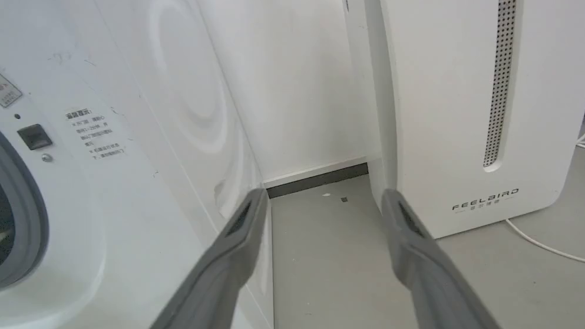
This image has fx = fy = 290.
What's the 3D distance the spot at pixel (41, 122) to the spot at pixel (478, 20)? I need it in inches. Just the number. 20.6
So which is further, the spot at pixel (478, 20) or the spot at pixel (41, 122)? spot at pixel (478, 20)
For the log: distance between the spot at pixel (270, 45) and the spot at pixel (521, 118)? I need it in inches. Just the number. 22.2
Not the pixel distance, the real one: how far is the spot at pixel (437, 126) from the spot at pixel (381, 103)? I need it in inches. Just the number. 3.9
Is the spot at pixel (270, 45) nearer to the point the photo was taken from than the spot at pixel (521, 118)? no
Tell me the depth offset from the spot at pixel (437, 126) to the spot at pixel (339, 180). I need it in inches. Just the number. 18.6
Would the spot at pixel (381, 103) be more than 40 inches from the camera in this shot? no
